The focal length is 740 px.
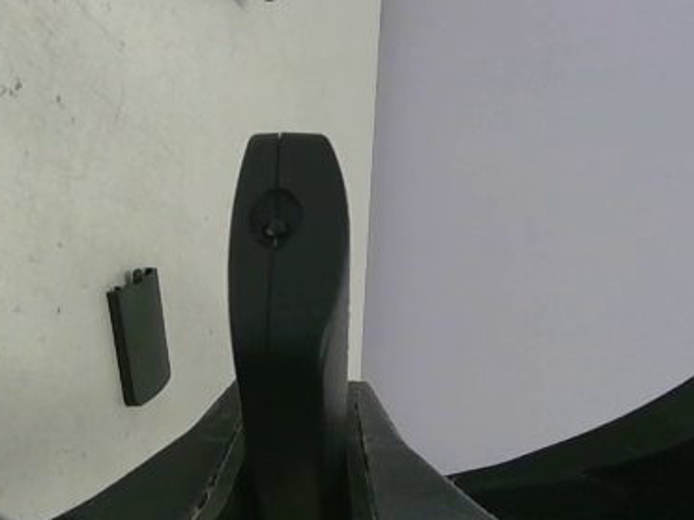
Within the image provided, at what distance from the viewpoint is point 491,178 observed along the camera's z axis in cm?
89.0

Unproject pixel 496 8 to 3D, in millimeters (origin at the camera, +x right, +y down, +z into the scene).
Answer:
(186, -312, 937)

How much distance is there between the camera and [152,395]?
340 mm

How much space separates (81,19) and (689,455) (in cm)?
26.6

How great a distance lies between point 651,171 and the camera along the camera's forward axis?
0.850 m

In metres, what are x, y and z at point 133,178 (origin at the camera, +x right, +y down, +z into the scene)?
(-0.097, -0.037, 0.335)

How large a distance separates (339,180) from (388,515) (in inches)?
1.44

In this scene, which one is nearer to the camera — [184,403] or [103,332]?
[103,332]

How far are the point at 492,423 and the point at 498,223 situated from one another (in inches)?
9.18

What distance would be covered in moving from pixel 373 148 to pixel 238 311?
2.861ft

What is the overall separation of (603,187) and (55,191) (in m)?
0.711

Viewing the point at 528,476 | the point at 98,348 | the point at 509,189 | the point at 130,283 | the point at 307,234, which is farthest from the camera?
the point at 509,189

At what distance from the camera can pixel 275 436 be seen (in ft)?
0.278

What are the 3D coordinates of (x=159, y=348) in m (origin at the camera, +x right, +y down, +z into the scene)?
(-0.089, 0.042, 0.347)

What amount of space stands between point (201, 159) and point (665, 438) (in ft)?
0.942

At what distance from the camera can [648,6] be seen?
2.931 feet

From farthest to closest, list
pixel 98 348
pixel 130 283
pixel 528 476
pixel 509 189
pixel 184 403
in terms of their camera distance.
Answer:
pixel 509 189 → pixel 184 403 → pixel 130 283 → pixel 98 348 → pixel 528 476

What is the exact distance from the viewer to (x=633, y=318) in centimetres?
81.9

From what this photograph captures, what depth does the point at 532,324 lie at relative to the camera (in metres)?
0.842

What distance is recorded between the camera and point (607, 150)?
0.867 metres

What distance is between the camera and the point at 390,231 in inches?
35.54

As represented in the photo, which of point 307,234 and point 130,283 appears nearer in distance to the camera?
point 307,234

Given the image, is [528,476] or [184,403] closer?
[528,476]
